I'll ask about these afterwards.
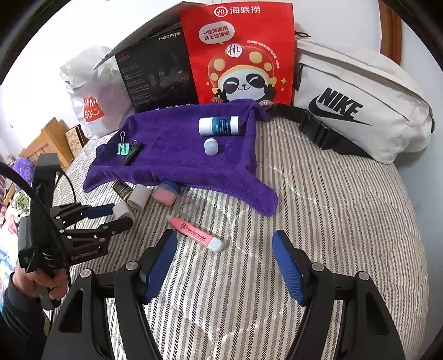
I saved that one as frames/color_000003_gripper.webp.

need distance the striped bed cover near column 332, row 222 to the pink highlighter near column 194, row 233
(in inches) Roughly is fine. 7 inches
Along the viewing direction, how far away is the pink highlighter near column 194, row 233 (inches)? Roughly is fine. 8 inches
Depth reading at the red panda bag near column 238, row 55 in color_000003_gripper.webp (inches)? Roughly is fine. 11 inches
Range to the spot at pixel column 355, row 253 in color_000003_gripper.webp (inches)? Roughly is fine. 6 inches
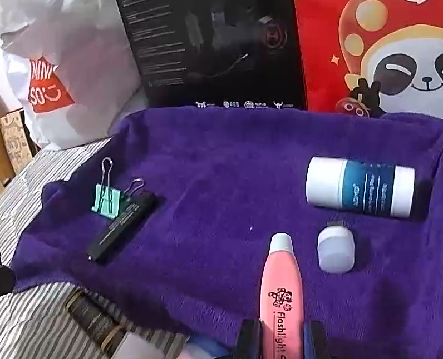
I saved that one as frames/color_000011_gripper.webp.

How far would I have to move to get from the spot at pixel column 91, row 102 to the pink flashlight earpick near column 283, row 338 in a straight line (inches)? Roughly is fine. 16 inches
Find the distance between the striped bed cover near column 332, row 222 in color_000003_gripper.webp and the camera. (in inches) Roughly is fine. 8 inches
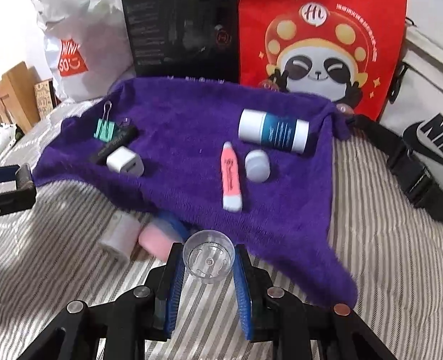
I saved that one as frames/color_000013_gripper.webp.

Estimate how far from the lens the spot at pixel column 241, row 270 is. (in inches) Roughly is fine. 4 inches
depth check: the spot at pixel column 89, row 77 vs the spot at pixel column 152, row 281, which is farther the spot at pixel column 89, row 77
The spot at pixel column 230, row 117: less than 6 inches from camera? no
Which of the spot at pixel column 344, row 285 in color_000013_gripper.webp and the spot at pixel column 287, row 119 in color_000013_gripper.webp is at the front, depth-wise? the spot at pixel column 344, row 285 in color_000013_gripper.webp
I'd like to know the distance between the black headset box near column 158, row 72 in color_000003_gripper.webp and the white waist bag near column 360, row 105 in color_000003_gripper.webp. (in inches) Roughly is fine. 18 inches
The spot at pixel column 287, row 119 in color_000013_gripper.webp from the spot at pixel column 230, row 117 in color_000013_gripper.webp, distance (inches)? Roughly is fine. 3 inches
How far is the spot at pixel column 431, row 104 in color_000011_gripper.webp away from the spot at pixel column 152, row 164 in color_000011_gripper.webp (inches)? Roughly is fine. 11 inches
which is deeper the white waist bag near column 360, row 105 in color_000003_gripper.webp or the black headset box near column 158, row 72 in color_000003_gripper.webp the black headset box
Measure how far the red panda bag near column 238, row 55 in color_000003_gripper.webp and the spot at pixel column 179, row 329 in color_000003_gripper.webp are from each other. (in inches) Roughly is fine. 18 inches
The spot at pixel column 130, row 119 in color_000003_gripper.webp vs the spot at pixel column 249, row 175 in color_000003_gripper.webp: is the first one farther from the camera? yes
